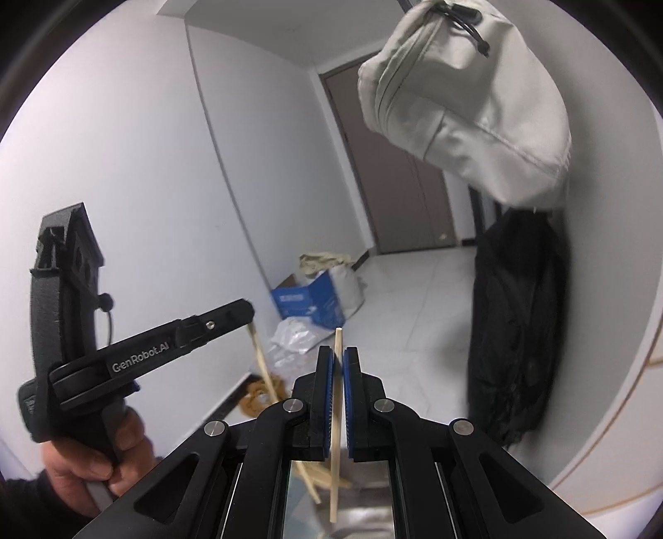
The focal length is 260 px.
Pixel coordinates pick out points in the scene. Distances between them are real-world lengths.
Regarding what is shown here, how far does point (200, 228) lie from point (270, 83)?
1343 mm

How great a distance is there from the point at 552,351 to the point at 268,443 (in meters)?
0.383

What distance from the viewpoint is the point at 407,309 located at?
5.052 ft

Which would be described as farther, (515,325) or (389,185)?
(389,185)

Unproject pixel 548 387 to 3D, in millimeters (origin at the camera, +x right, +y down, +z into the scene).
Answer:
(339, 161, 286)

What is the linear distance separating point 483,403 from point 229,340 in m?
1.173

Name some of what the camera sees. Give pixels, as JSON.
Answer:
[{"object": "holder", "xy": [365, 523]}]

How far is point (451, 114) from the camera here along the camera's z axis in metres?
0.176

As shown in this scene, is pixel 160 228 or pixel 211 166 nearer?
pixel 160 228

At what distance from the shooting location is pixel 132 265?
2.581 ft

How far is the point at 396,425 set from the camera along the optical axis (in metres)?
0.070

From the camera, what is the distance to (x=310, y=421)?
7.4 cm

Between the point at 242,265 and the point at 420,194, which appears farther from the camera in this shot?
the point at 420,194

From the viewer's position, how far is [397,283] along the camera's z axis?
1.902m

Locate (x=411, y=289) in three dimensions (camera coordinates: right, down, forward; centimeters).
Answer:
(50.7, 1.1, 175.1)

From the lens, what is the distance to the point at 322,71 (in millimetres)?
1832

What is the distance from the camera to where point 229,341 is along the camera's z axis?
119.8 cm

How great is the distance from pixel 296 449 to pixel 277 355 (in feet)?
4.258
